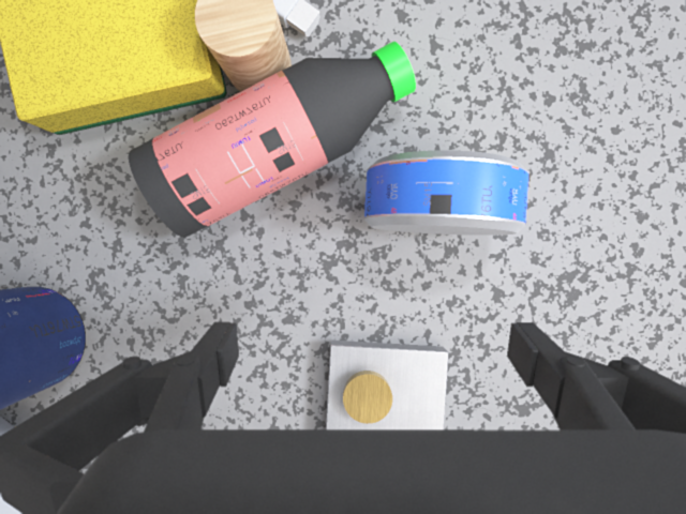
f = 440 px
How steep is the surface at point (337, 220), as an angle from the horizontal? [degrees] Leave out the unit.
0

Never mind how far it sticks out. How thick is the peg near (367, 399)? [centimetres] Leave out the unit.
3.0

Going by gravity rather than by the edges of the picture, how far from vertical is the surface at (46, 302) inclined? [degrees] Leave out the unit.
0

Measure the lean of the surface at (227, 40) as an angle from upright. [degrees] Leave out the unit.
90

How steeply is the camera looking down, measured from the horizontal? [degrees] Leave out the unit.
89

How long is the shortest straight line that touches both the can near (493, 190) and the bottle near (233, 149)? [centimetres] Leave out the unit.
1.7

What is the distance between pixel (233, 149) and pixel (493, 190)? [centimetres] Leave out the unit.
13.1

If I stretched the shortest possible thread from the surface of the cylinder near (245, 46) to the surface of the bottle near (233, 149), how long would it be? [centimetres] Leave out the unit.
0.3

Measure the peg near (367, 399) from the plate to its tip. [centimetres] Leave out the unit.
0.8

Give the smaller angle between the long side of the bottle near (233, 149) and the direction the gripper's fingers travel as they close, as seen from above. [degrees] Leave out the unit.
27

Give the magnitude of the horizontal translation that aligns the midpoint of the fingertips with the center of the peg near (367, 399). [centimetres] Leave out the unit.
5.7

